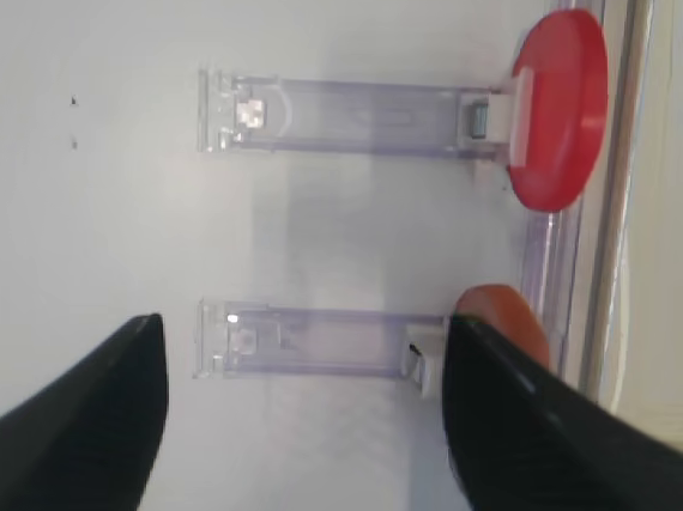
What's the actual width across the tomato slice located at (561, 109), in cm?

3.9cm

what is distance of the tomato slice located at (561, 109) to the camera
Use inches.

8.9in

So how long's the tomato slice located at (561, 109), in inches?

3.1in

